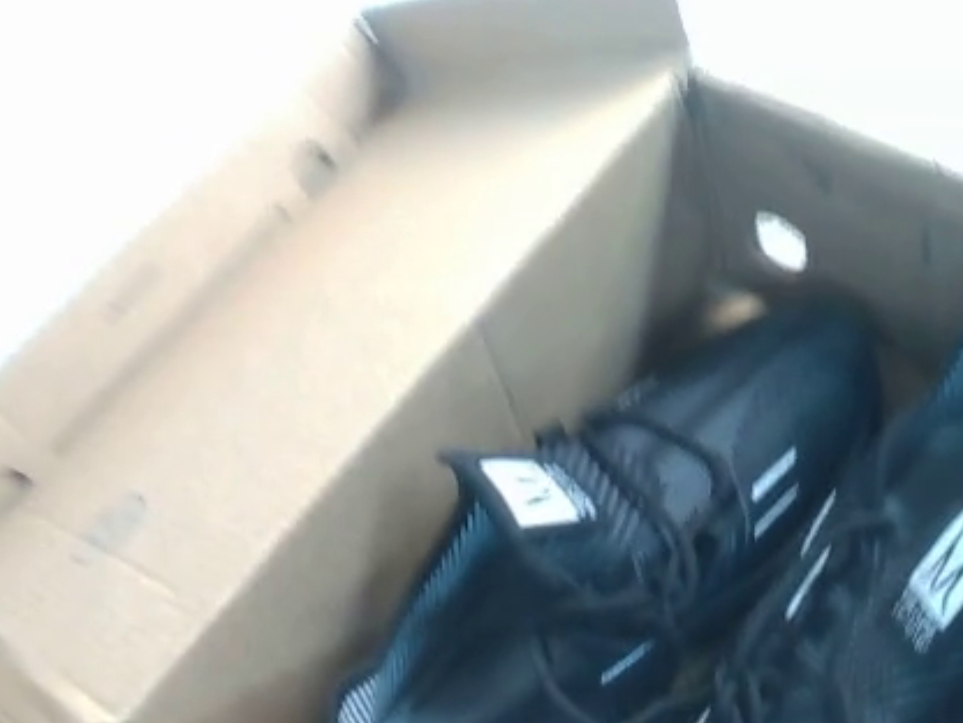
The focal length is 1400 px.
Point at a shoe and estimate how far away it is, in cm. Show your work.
Pixel: (616, 545)
Opposite edges: (447, 462), (683, 649)
Apparent span = √((683 − 447)² + (649 − 462)²) = 301 px
Actual span ≈ 10.3 cm
Distance from the camera = focal length × actual span / apparent span = 1400 × 10.3 / 301 = 47.9 cm
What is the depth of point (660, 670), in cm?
47.3
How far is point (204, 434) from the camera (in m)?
0.493
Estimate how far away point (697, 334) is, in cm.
61.1
